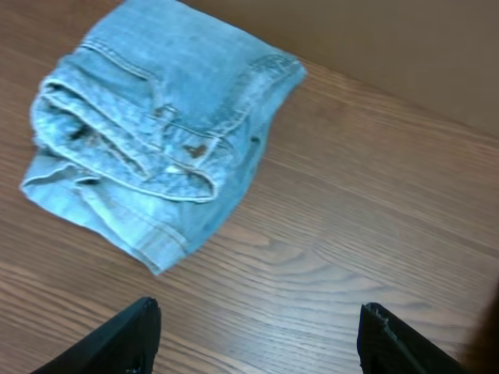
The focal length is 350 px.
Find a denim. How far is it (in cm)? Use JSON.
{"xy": [157, 103], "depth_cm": 36.4}
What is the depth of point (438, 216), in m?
0.415
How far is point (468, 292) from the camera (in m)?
0.386
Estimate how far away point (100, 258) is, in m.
0.338
